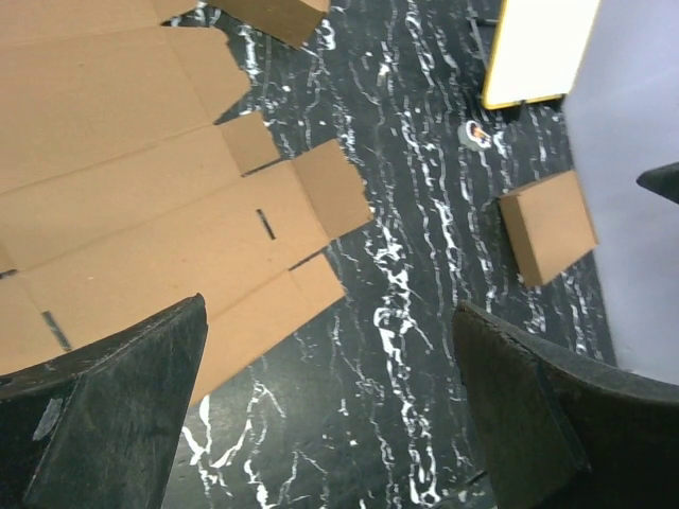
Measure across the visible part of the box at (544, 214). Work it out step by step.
True span ≈ 13.7 cm
Endpoints: (534, 181), (563, 270)
Span in the image = √((563 − 534)² + (270 − 181)²) = 94 px
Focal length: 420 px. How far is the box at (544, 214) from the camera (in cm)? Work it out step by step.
Distance = focal length × true span ÷ span in the image = 420 × 13.7 ÷ 94 = 61.2 cm
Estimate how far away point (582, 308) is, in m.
0.688
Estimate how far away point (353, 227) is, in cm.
42.3
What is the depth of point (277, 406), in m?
0.351
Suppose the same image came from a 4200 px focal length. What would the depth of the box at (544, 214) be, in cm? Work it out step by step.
Distance = focal length × true span ÷ span in the image = 4200 × 13.7 ÷ 94 = 612.1 cm
